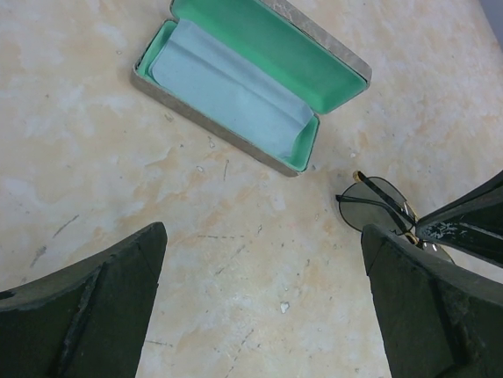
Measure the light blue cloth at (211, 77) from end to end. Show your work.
Physical size ≈ 13.5 cm
Edges: (164, 45), (296, 135)
Size in the image = sqrt((296 - 164)^2 + (135 - 45)^2) = 160 px
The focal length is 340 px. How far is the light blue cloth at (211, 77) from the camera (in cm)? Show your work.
Distance = focal length * physical size / size in the image = 340 * 13.5 / 160 = 28.7 cm
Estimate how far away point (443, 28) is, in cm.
51.8
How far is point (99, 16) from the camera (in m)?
0.26
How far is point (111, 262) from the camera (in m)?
0.10
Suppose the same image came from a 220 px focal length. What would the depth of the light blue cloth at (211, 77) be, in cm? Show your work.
Distance = focal length * physical size / size in the image = 220 * 13.5 / 160 = 18.6 cm
